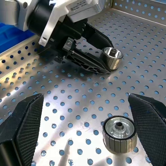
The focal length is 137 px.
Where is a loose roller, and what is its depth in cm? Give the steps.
Position in the image: (120, 138)
Edges: (119, 116), (121, 153)
Apparent size = √((121 - 119)² + (153 - 116)²) = 37 px
Real size ≈ 4.0 cm
Distance from the camera = focal length × real size / apparent size = 137 × 4.0 / 37 = 14.8 cm
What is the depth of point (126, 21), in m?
0.31
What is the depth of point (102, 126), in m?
0.17
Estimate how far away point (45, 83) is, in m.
0.22
